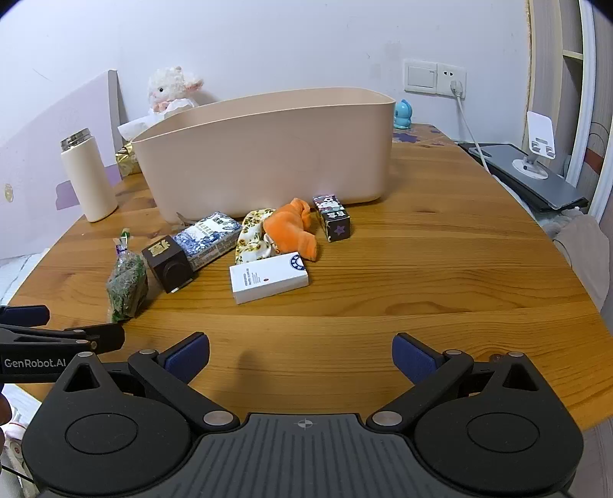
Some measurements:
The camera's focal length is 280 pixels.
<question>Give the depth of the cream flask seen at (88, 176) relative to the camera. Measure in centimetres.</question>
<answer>33.3</answer>
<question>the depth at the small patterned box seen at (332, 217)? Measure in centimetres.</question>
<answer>25.5</answer>
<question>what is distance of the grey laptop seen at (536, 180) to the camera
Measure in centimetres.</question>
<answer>45.1</answer>
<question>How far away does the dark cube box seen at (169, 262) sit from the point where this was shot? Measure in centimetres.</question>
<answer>22.2</answer>
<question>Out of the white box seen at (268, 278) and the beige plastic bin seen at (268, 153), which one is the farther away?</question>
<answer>beige plastic bin</answer>
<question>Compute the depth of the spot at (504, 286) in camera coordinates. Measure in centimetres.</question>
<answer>20.2</answer>
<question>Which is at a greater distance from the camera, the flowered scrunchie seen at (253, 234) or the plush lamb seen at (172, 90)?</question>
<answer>plush lamb</answer>
